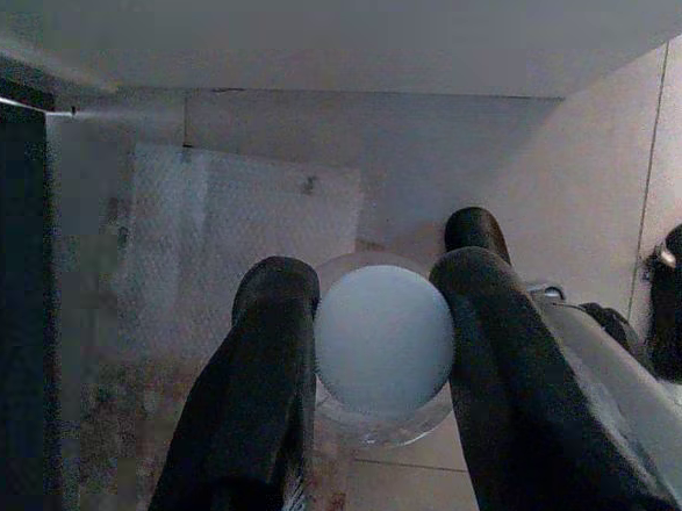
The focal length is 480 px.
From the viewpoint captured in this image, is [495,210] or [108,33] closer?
[108,33]

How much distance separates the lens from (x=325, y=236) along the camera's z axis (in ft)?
1.99

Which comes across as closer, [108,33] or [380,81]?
[108,33]

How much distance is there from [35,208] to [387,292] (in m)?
0.69

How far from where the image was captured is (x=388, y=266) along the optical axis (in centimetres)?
9.0

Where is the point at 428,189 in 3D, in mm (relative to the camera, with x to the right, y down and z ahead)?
(109, -81, 593)

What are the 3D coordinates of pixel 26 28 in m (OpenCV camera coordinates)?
(-0.273, -0.197, 0.412)

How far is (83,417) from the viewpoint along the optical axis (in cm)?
68.8

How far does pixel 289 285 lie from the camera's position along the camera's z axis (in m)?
0.09

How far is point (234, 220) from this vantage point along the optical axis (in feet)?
2.02

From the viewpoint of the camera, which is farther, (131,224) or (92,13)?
(131,224)

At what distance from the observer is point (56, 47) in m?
0.47

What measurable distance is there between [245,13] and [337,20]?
0.07m

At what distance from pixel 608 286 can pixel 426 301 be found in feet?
1.95

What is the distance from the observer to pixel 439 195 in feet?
1.95

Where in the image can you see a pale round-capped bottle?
(385,337)

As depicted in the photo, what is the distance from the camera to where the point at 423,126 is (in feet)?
1.92

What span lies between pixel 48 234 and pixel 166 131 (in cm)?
22.2
